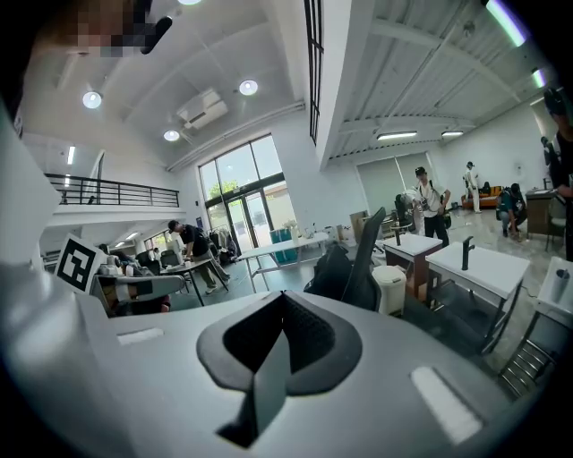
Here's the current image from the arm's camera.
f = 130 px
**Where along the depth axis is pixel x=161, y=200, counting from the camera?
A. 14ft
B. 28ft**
A. 14ft

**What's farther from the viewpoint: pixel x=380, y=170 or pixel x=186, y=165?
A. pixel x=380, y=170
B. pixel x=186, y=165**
B. pixel x=186, y=165

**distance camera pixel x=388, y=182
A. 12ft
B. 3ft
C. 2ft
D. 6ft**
A. 12ft

